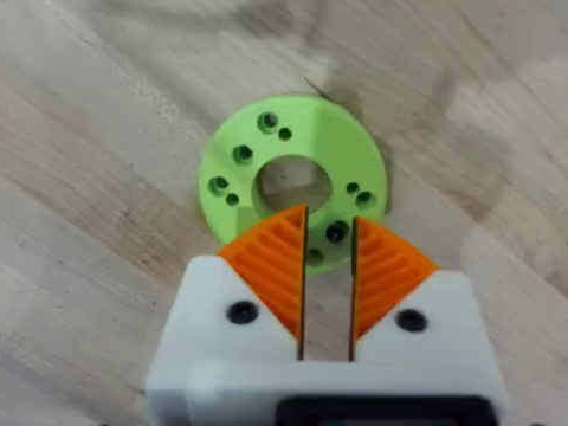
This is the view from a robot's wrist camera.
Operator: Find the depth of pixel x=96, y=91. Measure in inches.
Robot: 8.4 in
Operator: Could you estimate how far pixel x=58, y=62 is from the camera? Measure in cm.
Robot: 21.0 cm
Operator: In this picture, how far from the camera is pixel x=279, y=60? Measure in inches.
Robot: 8.0 in
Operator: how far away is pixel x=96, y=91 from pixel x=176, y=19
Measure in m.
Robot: 0.053 m
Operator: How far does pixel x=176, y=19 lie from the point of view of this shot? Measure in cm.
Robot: 20.0 cm
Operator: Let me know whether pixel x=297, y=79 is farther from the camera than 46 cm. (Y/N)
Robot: N
